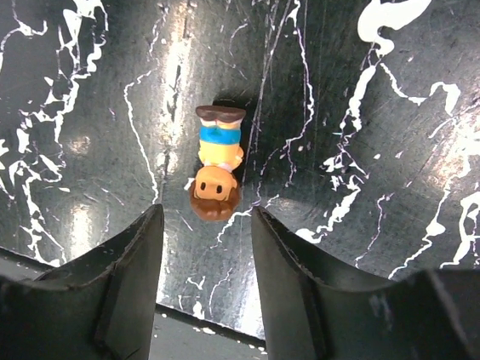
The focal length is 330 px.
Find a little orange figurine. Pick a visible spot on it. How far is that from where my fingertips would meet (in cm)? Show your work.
Where the fingertips would meet: at (207, 213), depth: about 14.9 cm
Little orange figurine: at (214, 191), depth: about 14.3 cm
Forward = object depth - fingertip depth = 14.3 - 14.9 = -0.6 cm
Right of the fingertips: about 0.3 cm
Down from the fingertips: about -1.0 cm
Total distance = sqrt(forward^2 + right^2 + down^2) = sqrt((-0.6)^2 + 0.3^2 + (-1.0)^2) = 1.2 cm
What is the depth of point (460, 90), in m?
0.123
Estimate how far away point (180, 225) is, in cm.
18.2
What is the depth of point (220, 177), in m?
0.142
